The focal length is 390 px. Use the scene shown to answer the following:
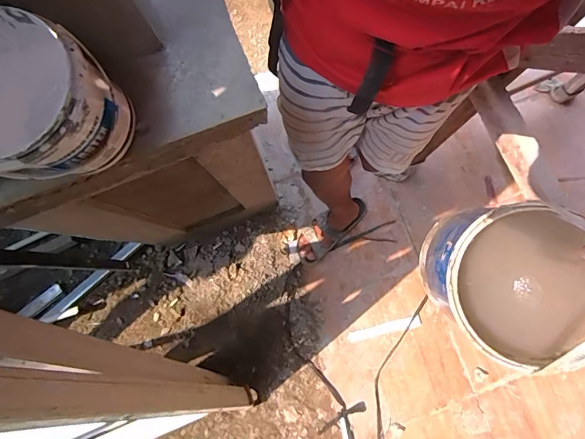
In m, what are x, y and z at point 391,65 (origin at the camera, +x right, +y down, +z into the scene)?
(0.110, -0.170, 0.402)

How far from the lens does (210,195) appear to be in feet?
2.918

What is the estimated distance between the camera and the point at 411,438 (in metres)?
1.092

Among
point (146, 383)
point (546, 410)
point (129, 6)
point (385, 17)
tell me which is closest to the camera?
point (385, 17)

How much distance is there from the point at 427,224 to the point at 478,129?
1.209 feet

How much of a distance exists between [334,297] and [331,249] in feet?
0.459

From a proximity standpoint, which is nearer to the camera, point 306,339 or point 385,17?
point 385,17

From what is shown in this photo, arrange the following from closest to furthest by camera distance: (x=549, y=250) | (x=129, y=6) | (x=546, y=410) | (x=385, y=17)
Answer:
1. (x=385, y=17)
2. (x=129, y=6)
3. (x=549, y=250)
4. (x=546, y=410)

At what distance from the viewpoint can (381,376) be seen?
1.118 metres

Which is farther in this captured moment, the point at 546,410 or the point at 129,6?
the point at 546,410

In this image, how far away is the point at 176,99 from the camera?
0.422 meters

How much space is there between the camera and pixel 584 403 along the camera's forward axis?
3.475 ft

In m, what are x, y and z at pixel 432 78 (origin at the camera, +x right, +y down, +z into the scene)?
(0.162, -0.163, 0.418)

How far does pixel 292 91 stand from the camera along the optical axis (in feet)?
1.921

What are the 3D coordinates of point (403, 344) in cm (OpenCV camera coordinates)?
(32.4, 35.1, 112.9)

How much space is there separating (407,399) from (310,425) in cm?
27.4

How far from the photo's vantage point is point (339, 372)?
1128 millimetres

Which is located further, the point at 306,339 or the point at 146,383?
the point at 306,339

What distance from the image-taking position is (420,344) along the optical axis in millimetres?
1122

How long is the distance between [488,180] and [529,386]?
593 mm

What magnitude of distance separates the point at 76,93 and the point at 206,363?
0.905 meters

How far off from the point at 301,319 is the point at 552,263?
801 mm

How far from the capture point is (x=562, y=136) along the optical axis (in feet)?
3.878
